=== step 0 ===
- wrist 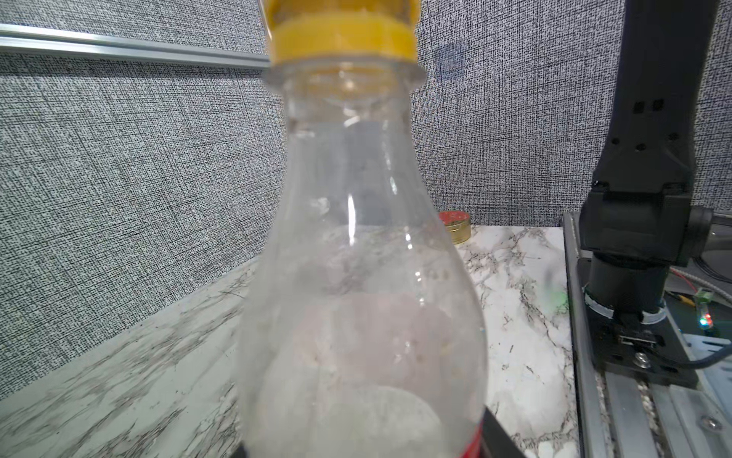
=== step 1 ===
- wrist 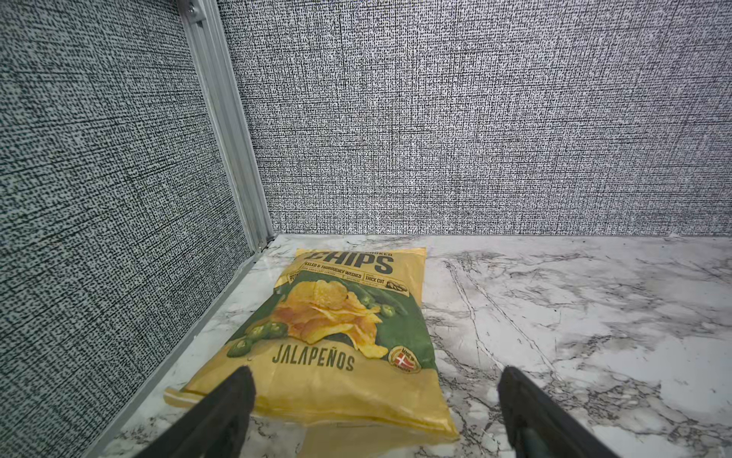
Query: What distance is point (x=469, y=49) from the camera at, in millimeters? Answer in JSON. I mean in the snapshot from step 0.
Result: {"estimate_mm": 529}
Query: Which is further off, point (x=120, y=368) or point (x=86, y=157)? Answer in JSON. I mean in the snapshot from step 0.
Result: {"estimate": "point (x=86, y=157)"}
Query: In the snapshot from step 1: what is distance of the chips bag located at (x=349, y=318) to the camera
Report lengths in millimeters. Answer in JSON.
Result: {"estimate_mm": 232}
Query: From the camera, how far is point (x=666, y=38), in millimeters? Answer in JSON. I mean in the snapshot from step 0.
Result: {"estimate_mm": 187}
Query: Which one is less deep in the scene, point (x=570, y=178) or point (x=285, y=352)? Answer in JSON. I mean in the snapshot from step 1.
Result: {"estimate": "point (x=285, y=352)"}
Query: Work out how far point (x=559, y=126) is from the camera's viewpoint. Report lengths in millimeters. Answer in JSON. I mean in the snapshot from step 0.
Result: {"estimate_mm": 504}
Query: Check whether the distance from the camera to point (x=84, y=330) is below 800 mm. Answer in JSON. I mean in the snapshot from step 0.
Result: {"estimate": true}
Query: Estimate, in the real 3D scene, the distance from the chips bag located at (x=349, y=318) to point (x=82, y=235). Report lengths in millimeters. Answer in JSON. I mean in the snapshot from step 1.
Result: {"estimate_mm": 295}
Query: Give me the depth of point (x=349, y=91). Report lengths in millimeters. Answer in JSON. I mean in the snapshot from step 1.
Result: {"estimate_mm": 465}
